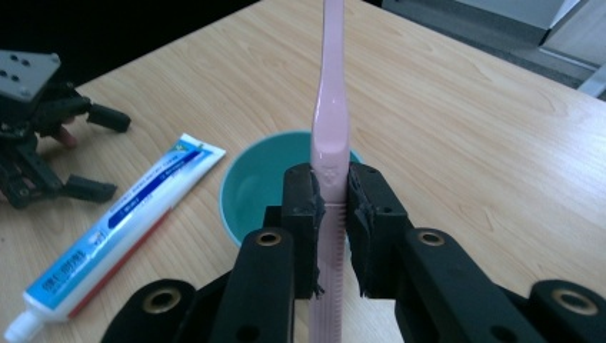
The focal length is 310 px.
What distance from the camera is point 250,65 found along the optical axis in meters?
0.417

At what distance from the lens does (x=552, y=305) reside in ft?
0.177

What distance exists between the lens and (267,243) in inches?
2.67

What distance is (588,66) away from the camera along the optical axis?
1.176 m

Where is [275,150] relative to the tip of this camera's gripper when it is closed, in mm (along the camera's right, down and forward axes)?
(-27, -20, 94)

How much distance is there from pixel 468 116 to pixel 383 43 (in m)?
0.160

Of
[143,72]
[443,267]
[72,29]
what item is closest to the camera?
[443,267]

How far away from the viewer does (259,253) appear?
0.064 m

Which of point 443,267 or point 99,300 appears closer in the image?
point 443,267

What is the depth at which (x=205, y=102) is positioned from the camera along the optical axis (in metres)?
0.381

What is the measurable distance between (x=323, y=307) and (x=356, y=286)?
14.8cm

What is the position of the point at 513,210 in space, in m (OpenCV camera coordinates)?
(0.179, 0.034, 0.262)

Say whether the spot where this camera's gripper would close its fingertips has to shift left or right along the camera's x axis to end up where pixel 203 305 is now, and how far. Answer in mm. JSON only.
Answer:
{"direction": "left", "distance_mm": 28}

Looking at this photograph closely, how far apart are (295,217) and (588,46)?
5.567 ft

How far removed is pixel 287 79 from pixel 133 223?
242 millimetres

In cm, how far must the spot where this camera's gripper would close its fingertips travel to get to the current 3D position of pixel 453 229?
19.1

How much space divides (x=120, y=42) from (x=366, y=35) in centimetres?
43.7

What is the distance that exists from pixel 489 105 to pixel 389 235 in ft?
1.083

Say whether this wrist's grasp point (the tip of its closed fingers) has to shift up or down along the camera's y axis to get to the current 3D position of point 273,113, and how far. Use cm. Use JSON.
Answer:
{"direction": "up", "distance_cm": 7.2}

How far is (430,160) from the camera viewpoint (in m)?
0.299

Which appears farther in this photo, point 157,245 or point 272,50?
point 272,50

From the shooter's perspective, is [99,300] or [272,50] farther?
[272,50]

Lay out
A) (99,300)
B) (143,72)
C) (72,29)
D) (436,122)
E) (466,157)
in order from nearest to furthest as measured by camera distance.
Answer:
(99,300)
(466,157)
(436,122)
(143,72)
(72,29)

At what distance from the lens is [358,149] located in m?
0.315

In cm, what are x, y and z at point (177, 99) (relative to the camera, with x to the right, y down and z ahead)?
(-15.6, -9.0, 39.0)

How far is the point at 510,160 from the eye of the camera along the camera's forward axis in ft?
0.956

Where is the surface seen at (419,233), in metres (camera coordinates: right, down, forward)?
(0.027, 0.015, 0.072)
